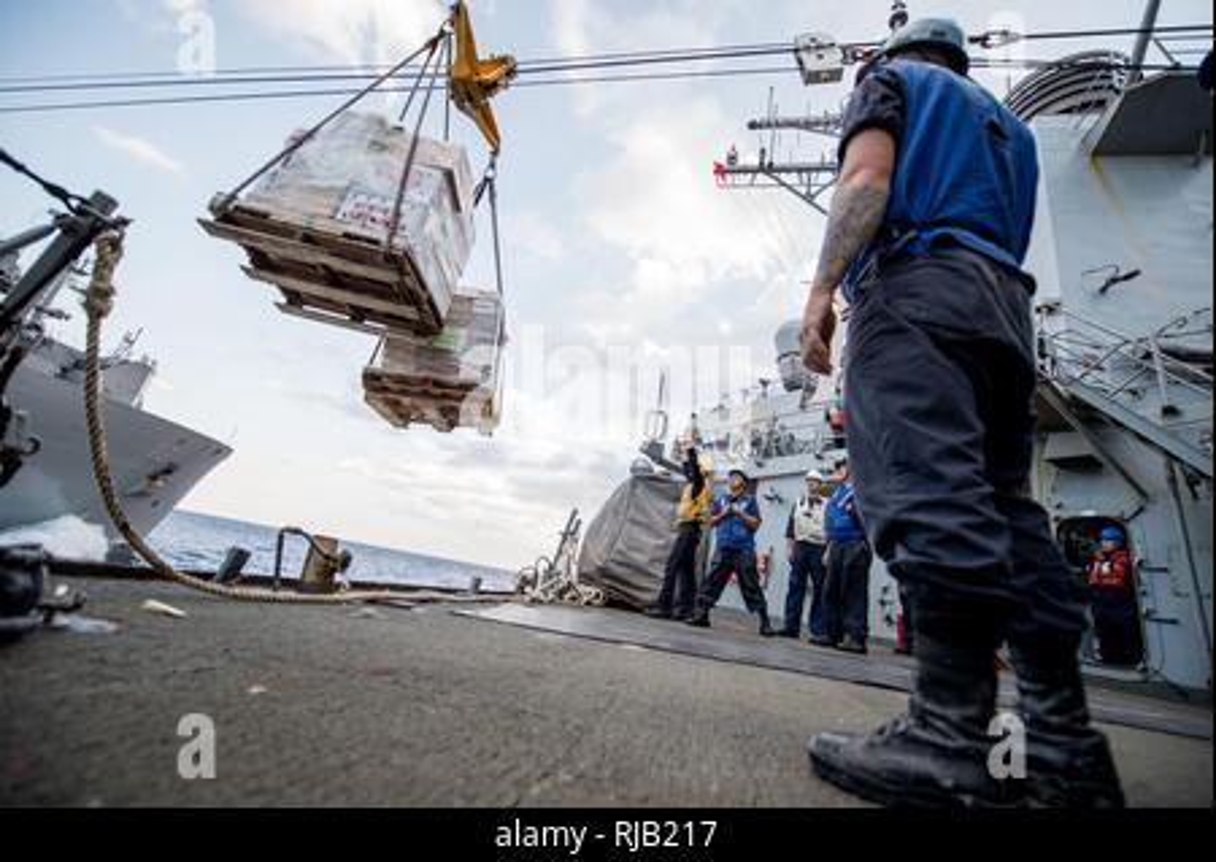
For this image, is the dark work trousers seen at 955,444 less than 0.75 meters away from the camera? no
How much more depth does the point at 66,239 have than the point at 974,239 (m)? 0.46 meters
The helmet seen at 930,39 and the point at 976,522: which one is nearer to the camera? the point at 976,522
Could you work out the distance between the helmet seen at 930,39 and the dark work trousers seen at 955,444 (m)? 1.22 meters
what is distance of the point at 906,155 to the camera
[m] 1.60 meters
